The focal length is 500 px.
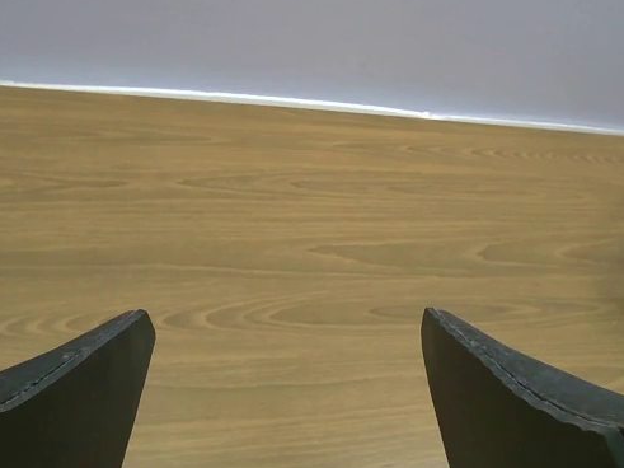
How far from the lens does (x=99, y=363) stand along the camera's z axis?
4.38 inches

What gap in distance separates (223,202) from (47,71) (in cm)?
28.0

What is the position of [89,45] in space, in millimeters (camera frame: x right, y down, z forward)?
(-256, -216, 578)

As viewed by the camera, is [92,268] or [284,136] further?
[284,136]

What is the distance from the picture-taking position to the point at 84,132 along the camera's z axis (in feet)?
1.791

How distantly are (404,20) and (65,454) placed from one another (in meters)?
0.621

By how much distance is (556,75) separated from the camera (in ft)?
2.311

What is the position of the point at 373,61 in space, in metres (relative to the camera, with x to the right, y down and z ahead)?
(0.078, -0.219, 0.649)

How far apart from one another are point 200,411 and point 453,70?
0.538 metres

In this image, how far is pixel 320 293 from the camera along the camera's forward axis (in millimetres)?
470

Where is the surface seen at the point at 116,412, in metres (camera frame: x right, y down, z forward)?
(-0.049, 0.045, 0.121)

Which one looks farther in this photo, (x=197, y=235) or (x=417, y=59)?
(x=417, y=59)

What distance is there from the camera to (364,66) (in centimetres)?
65.1

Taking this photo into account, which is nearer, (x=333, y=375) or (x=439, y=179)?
(x=333, y=375)

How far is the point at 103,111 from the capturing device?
0.575 m

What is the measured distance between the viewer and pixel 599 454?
0.199 feet

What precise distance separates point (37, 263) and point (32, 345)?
3.16 inches

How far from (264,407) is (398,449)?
0.366 feet

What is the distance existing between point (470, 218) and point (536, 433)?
0.528 meters

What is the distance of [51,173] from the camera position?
50.0 cm

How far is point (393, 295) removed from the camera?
1.591ft

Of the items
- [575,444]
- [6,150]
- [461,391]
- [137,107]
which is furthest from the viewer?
[137,107]

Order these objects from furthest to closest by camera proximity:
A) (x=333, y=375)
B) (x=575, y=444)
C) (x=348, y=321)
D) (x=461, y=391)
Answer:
(x=348, y=321), (x=333, y=375), (x=461, y=391), (x=575, y=444)
